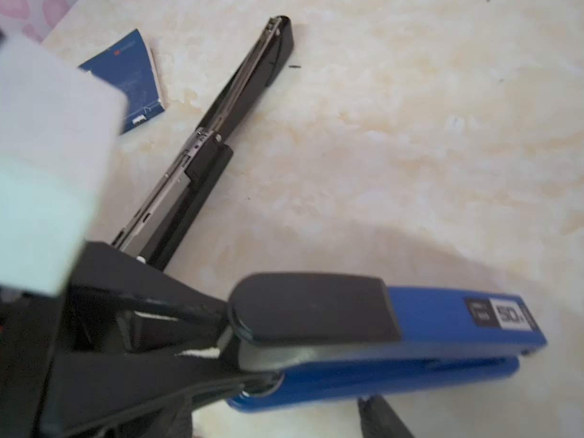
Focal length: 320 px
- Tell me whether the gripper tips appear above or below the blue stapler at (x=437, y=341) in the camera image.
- below
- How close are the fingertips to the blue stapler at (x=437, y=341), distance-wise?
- 72mm
